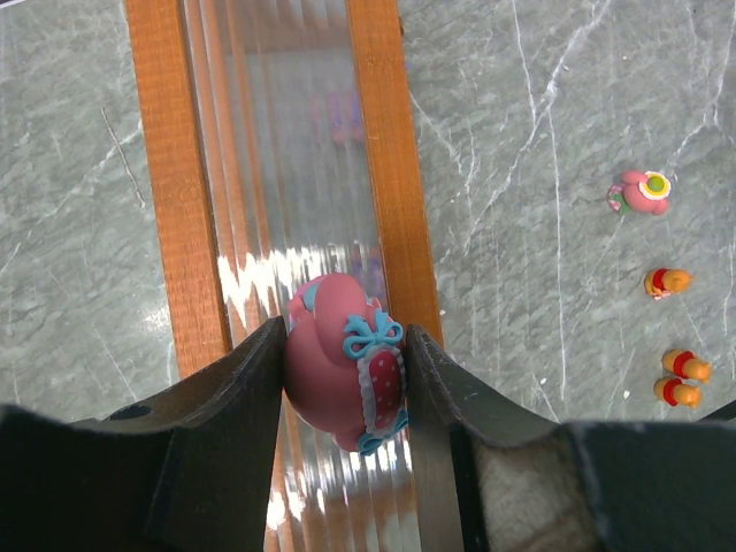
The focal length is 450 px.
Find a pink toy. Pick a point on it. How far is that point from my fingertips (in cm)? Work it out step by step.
Where the fingertips would meet: pixel (348, 332), depth ≈ 14.9 cm
Pink toy: pixel (346, 378), depth ≈ 13.1 cm
Forward = object depth − fingertip depth = 13.1 − 14.9 = -1.8 cm
Right of the fingertips ≈ 0.0 cm
Down from the fingertips ≈ 1.1 cm
Distance = √(forward² + right² + down²) = √((-1.8)² + 0.0² + 1.1²) = 2.1 cm
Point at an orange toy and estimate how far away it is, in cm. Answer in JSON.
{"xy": [685, 365], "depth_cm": 49.8}
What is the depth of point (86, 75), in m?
0.436
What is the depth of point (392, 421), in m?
0.139
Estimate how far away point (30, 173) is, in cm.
42.9
